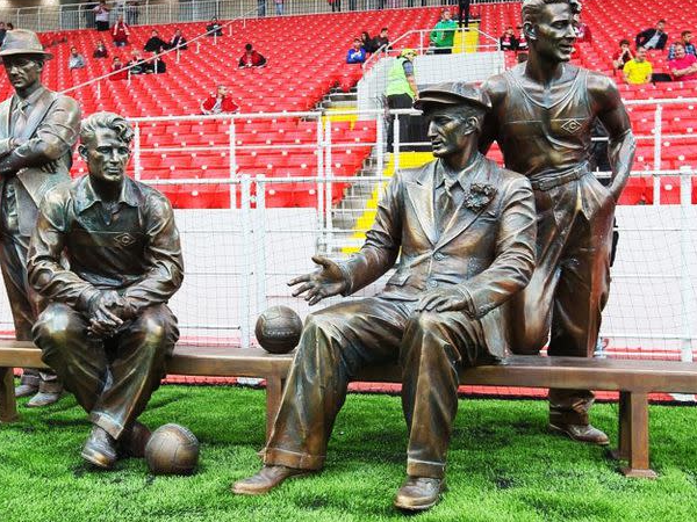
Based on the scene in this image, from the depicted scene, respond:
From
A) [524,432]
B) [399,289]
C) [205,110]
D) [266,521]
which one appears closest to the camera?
[266,521]

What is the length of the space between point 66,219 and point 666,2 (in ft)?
69.0

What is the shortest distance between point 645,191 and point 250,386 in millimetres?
5567

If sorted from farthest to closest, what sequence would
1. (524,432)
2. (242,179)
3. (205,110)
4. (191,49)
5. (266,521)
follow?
(191,49), (205,110), (242,179), (524,432), (266,521)

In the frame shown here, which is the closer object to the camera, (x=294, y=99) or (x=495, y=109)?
(x=495, y=109)

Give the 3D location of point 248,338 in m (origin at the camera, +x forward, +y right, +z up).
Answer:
(6.07, -0.72, -0.55)

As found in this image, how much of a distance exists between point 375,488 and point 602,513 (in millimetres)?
925

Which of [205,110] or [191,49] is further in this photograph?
[191,49]

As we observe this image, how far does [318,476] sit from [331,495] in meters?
0.26

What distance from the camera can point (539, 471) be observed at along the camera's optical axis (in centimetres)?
395

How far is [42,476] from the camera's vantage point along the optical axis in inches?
152

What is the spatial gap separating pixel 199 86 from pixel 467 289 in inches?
574

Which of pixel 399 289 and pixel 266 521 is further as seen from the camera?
pixel 399 289

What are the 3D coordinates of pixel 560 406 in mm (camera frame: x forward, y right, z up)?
(4607, 1140, -785)

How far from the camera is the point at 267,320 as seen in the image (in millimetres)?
4253

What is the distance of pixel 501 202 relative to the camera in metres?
3.90

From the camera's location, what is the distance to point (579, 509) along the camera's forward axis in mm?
3405

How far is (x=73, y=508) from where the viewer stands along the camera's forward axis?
3.42 metres

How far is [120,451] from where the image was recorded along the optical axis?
4.13m

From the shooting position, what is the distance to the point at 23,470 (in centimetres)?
396

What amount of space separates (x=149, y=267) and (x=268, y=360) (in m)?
0.79

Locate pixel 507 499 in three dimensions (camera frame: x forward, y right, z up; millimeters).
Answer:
(3520, 653, -983)

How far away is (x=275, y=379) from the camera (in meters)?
4.17
